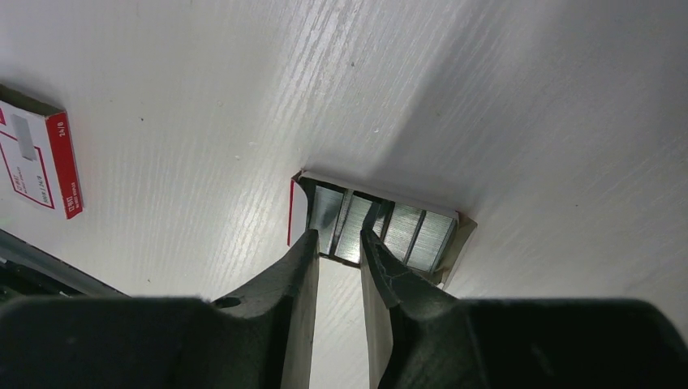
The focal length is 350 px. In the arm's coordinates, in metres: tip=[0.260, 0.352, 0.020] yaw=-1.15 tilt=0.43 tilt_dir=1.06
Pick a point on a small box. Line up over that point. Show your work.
Small box: at (36, 151)
Where the gripper would land: (342, 226)
Error right in the picture ~ -0.159 m
Error up in the picture ~ 0.019 m
Picture right, in the arm's axes = (cos(yaw), sin(yaw)) = (cos(-1.15), sin(-1.15)) = (0.408, -0.913)
Picture up, in the arm's axes = (-sin(yaw), cos(yaw)) = (0.913, 0.408)
Move = error right * picture right + error up * picture up = -0.159 * (0.408, -0.913) + 0.019 * (0.913, 0.408) = (-0.048, 0.153) m
Target = tip + move = (0.260, 0.352) + (-0.048, 0.153) = (0.212, 0.505) m
Length of the move = sqrt((-0.048)**2 + 0.153**2) = 0.160 m
Lined up before moving (within 0.02 m)? 0.160 >= 0.02, so no
